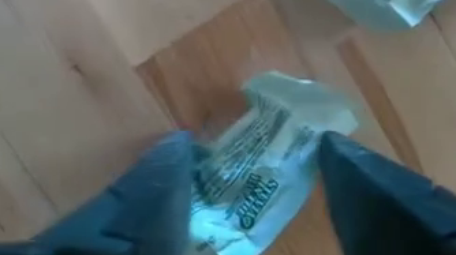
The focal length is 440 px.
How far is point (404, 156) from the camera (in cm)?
11.0
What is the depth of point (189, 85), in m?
0.104
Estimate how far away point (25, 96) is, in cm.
10.3
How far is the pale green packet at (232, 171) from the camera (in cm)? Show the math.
Actual size ≈ 2.7 cm
Opposite edges: (197, 147), (295, 215)
Size in pixels = √((295 − 197)² + (215 − 147)²) = 119 px
Distance = focal length × actual size ÷ size in pixels = 440 × 2.7 ÷ 119 = 10.0 cm
